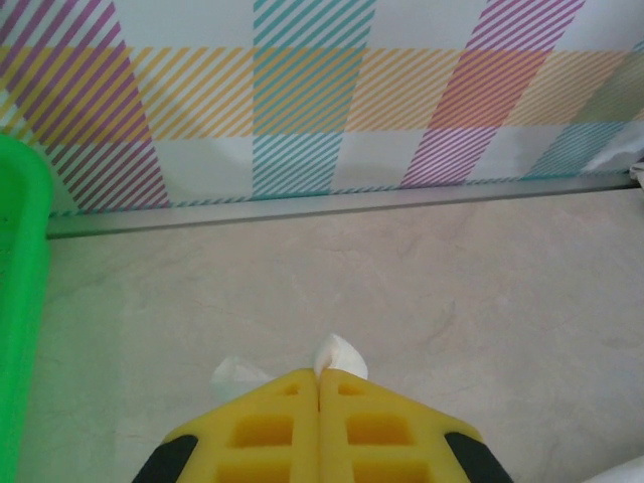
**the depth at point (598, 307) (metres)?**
around 0.410 m

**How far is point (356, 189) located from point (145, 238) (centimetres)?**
around 23.5 cm

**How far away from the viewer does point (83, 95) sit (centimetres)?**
around 29.5 cm

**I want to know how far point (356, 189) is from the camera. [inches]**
around 18.2 in

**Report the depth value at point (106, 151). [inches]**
around 13.5 in

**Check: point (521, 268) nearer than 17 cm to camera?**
no

